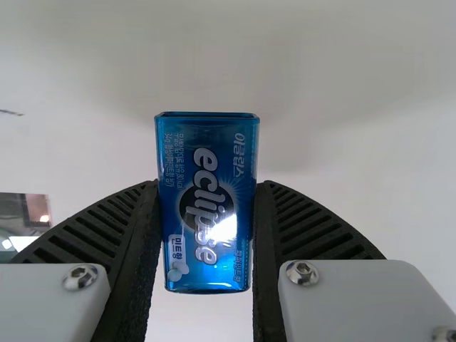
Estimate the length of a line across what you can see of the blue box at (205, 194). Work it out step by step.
Actual size ≈ 7.2 cm
Endpoints: (203, 293), (207, 113)
Apparent size = √((207 − 203)² + (293 − 113)²) = 180 px
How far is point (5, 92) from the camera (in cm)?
18.3
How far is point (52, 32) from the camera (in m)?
0.174
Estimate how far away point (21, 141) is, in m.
0.191
